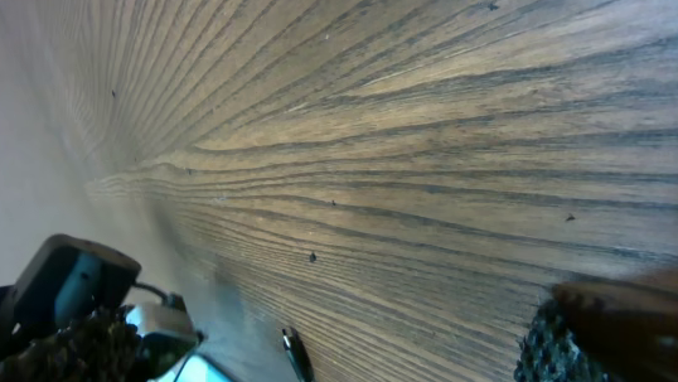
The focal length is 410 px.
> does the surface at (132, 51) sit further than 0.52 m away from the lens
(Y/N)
N.
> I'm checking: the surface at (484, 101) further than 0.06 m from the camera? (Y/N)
Y.
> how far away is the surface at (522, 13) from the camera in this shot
About 0.076 m.
